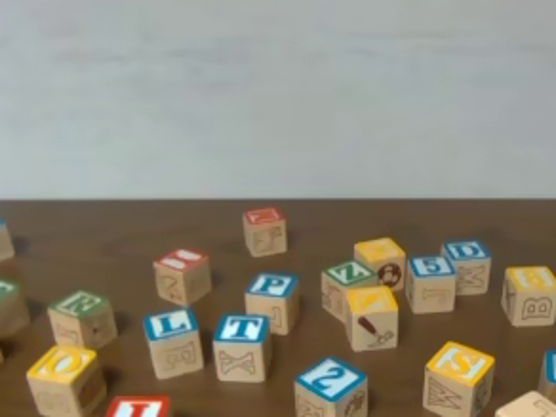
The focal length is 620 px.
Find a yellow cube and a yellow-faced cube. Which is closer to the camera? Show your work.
Yellow cube: at (370, 318), depth ≈ 39.9 cm
Yellow-faced cube: at (459, 372), depth ≈ 34.1 cm
Comparison: 34.1 < 39.9
Answer: yellow-faced cube
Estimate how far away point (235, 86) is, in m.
0.57
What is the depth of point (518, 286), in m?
0.42
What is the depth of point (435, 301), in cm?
44.4
